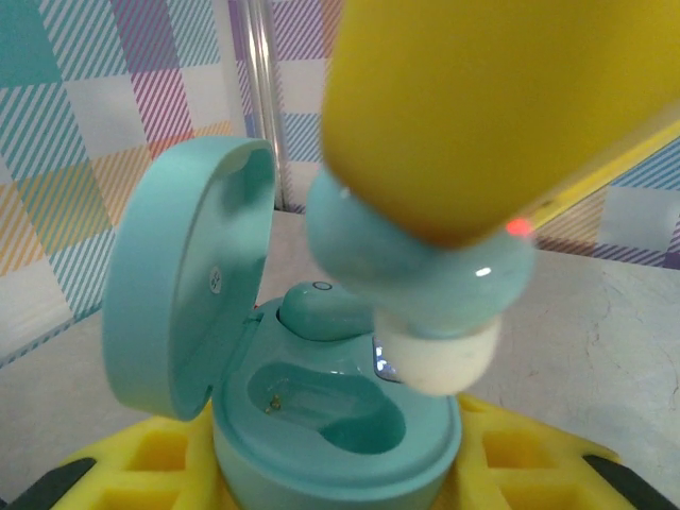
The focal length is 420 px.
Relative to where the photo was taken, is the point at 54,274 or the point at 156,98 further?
the point at 156,98

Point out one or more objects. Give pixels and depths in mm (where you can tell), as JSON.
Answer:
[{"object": "charging case", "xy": [319, 436]}, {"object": "seated bud", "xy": [319, 308], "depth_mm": 81}, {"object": "smooth oval teal case", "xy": [350, 452]}]

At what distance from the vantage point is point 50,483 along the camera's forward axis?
55 millimetres

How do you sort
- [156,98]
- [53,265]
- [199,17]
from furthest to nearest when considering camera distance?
[199,17]
[156,98]
[53,265]

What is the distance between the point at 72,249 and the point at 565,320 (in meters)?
0.57

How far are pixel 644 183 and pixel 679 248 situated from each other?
10.6 centimetres

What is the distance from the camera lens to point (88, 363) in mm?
420

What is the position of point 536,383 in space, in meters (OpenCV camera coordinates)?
(0.177, 0.111, 0.362)

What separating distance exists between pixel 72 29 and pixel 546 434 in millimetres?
582

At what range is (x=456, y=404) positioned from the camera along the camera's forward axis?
6.7 cm

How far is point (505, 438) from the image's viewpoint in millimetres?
67

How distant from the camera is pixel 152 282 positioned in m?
0.05

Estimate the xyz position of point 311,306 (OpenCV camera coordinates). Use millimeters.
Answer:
(-4, 10, 81)

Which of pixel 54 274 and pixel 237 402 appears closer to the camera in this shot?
pixel 237 402

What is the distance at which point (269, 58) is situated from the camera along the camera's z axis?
2.357ft

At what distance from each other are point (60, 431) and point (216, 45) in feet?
1.87

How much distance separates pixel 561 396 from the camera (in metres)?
0.35

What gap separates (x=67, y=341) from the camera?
45.6 cm
